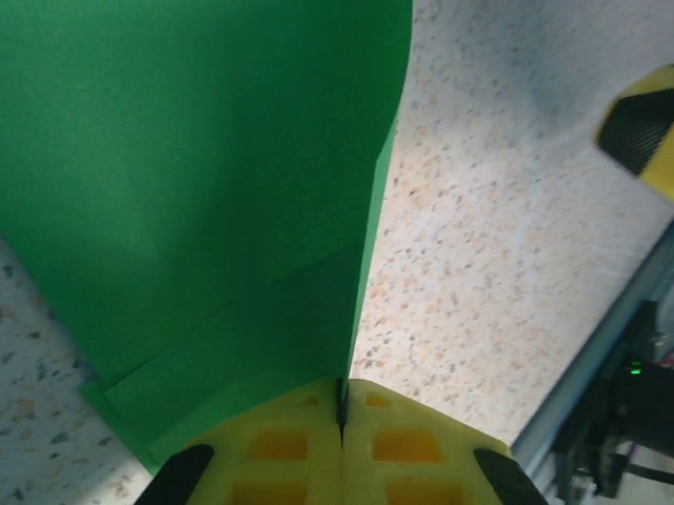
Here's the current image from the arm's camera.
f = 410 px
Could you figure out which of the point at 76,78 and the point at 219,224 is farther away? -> Probably the point at 219,224.
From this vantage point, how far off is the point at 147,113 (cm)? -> That's 8.1 cm.
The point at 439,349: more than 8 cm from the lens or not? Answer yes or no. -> Yes
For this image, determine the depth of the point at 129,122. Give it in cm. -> It's 7.9 cm away.
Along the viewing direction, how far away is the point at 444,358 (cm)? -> It's 16.8 cm away.
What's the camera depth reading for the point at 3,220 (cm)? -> Maybe 6.9 cm.
